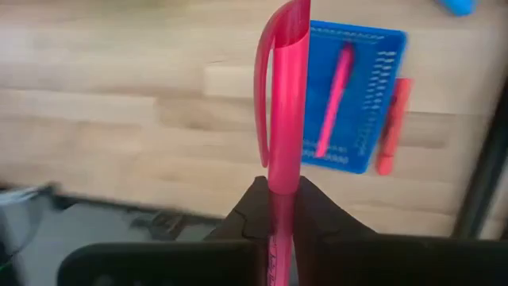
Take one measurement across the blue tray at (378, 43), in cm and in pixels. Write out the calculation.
True span ≈ 15.4 cm
Opposite edges: (341, 169), (358, 26)
Span in pixels = √((358 - 341)² + (169 - 26)²) = 144 px
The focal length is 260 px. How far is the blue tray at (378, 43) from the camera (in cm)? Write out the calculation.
Depth = focal length · true span / span in pixels = 260 · 15.4 / 144 = 27.8 cm
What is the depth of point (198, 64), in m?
0.35
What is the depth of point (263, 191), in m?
0.09
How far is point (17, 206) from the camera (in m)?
0.53
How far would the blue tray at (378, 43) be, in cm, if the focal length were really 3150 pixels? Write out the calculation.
Depth = focal length · true span / span in pixels = 3150 · 15.4 / 144 = 336.9 cm
